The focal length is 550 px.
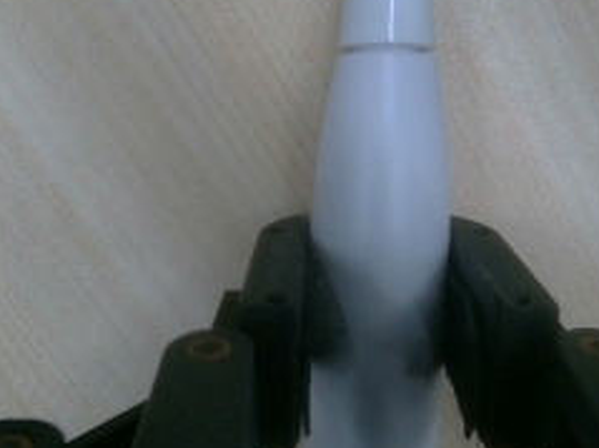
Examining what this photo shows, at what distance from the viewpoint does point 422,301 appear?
0.081m

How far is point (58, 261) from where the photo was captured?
115 mm

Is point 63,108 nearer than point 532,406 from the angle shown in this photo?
No

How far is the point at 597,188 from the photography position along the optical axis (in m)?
0.107

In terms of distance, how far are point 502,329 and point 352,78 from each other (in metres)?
0.040

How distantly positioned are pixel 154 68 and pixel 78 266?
0.143ft

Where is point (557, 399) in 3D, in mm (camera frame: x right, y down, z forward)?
(32, 22, 66)

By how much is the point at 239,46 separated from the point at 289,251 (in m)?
0.045

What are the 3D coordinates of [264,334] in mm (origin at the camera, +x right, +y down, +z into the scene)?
(-4, 14, 70)

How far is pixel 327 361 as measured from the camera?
8.5 centimetres

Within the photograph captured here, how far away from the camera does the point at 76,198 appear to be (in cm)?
11.1

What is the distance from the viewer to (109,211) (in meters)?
0.112

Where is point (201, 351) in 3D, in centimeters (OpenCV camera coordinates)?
(-1.2, 1.6, 6.9)

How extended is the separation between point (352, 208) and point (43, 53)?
0.225 ft

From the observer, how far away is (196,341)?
0.227 ft

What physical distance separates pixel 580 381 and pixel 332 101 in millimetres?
52

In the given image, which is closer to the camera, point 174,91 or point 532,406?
point 532,406

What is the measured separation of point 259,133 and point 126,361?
57mm

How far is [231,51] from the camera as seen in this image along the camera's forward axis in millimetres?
104

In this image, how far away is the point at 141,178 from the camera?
110 millimetres

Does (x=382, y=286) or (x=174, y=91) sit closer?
(x=382, y=286)
